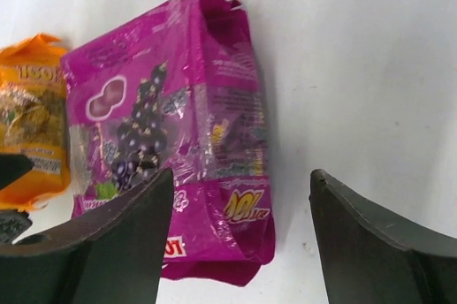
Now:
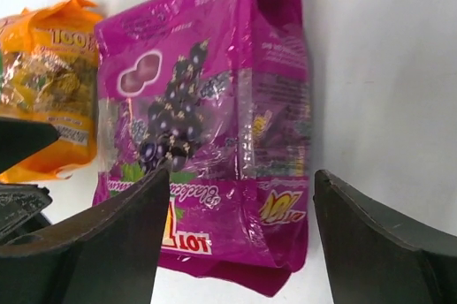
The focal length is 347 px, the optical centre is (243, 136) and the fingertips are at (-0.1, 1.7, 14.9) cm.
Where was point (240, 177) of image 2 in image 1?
[204, 180]
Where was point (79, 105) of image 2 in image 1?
[50, 135]
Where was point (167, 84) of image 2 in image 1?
[133, 105]
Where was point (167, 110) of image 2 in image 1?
[134, 128]
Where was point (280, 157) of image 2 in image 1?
[239, 160]
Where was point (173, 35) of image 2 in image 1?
[135, 61]
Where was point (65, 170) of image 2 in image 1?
[41, 199]
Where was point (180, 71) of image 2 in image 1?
[144, 92]
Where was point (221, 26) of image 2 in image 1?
[177, 49]
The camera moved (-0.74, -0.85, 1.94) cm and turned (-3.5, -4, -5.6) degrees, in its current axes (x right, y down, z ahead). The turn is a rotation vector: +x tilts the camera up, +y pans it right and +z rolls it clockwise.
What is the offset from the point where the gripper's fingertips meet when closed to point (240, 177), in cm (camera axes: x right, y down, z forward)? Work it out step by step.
In image 1: (204, 180)
Lens distortion: small
Corrected for the turn = (204, 180) rotated by (3.5, 4, 5.6) degrees = (225, 156)
Disparity in y = 156 - 177 = -21 px
Pixels from centre = 156 - 136 = 20 px
Depth = (focal length * move down - pixels from centre * move ahead) / disparity = (347 * (-0.85) - 20 * 1.94) / (-21) = (-294.95 - 38.8) / (-21) = -333.75 / (-21) = 15.9 cm
Right of the camera = (x - centre x) * depth / focal length = (240 - 243) * 15.9 / 347 = -0.1 cm
Down from the camera = (y - centre y) * depth / focal length = (177 - 136) * 15.9 / 347 = 1.9 cm
Offset = (right, down, depth) - fingertips = (-0.1, 1.9, 15.9) - (-0.1, 1.7, 14.9) = (0.0, 0.2, 1.0) cm
If I closed now, would that point be between the fingertips? yes
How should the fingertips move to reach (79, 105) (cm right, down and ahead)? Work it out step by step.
In image 1: (50, 135)
Lens distortion: small
Corrected for the turn = (50, 135) rotated by (3.5, 4, 5.6) degrees = (82, 97)
Disparity in y = 97 - 105 = -8 px, too small to triangulate
Estimated depth ≈ 29.0 cm
Right of the camera ≈ -13.9 cm
Down from the camera ≈ -2.6 cm
Offset = (right, down, depth) - fingertips = (-13.9, -2.6, 29.0) - (-0.1, 1.7, 14.9) = (-13.8, -4.3, 14.1) cm
If I closed now, would that point be between the fingertips? no
